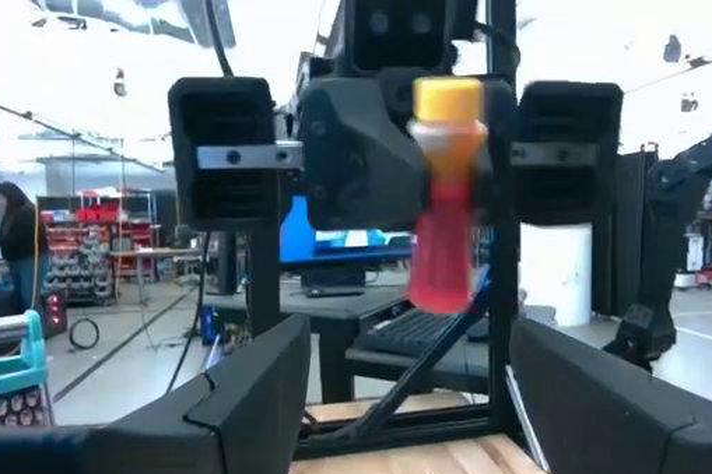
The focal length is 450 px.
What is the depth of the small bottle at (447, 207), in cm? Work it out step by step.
Physical size ≈ 6.3 cm
Edges: (447, 77), (447, 312)
Apparent size = 312 - 77 = 235 px
Depth = focal length * physical size / apparent size = 450 * 6.3 / 235 = 12.1 cm
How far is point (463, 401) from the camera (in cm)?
80.1
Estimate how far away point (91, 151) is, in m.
4.78
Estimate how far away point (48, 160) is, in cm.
464.3
